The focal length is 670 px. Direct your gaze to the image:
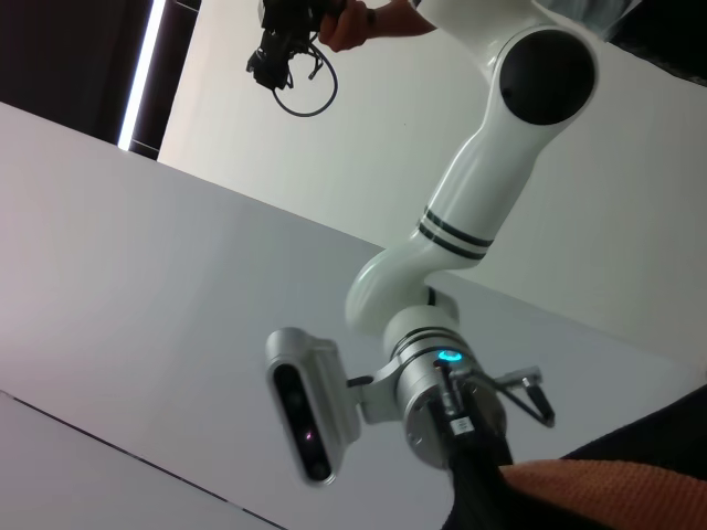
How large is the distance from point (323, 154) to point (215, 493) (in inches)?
53.02

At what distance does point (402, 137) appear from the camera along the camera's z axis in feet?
6.58

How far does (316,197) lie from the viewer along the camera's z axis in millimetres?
2050

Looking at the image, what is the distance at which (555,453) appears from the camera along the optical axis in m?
0.80

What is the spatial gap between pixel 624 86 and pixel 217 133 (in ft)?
3.95

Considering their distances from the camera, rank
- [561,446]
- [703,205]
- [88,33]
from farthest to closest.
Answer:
[88,33]
[703,205]
[561,446]

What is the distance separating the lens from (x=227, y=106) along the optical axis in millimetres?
2135

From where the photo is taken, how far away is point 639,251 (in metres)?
1.80

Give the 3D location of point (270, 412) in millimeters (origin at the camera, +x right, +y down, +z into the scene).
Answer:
(-98, 186, 867)

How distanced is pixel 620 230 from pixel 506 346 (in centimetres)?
114.3

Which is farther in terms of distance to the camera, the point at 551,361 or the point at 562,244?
the point at 562,244

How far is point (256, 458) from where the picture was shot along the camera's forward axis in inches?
34.02

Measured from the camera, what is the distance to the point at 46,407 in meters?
0.93

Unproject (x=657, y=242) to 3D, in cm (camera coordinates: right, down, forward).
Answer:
(82.1, -6.9, 179.0)

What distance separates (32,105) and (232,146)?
34.39 inches

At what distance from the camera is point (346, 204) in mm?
2027

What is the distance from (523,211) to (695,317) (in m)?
0.52

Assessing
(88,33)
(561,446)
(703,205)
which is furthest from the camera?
(88,33)

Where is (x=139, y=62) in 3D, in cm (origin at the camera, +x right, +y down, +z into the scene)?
(-83.4, -83.4, 274.3)

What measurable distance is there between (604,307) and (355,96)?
0.94 m

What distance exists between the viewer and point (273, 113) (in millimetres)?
2090

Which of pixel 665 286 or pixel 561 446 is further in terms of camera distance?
pixel 665 286

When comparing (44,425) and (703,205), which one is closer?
(44,425)
